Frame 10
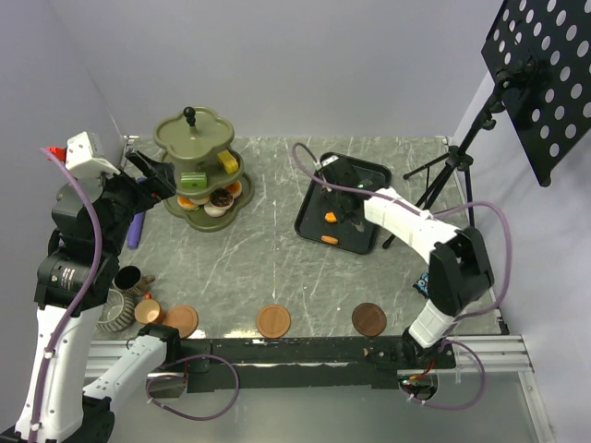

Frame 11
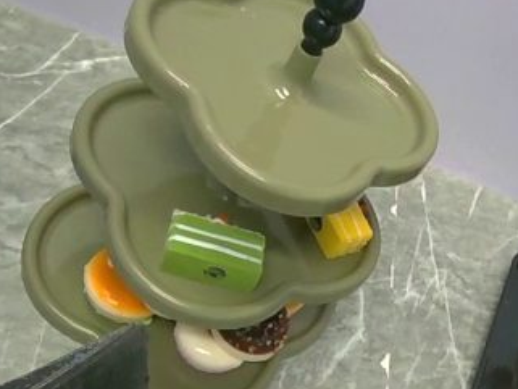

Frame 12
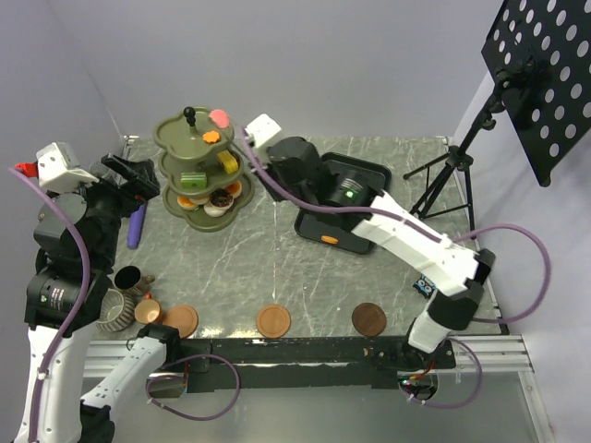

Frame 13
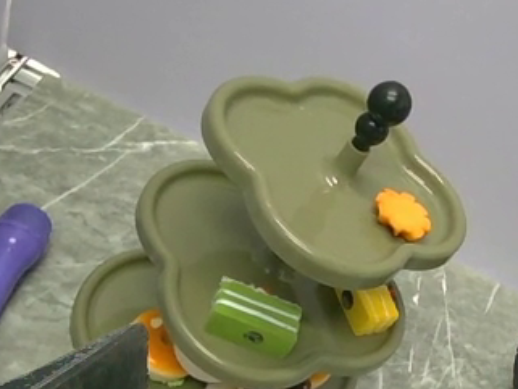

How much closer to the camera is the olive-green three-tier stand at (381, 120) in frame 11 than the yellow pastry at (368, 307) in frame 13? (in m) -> 0.098 m.
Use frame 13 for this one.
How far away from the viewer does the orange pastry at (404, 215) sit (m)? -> Around 0.444 m.
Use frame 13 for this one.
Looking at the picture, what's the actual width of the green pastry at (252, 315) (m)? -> Around 0.041 m.
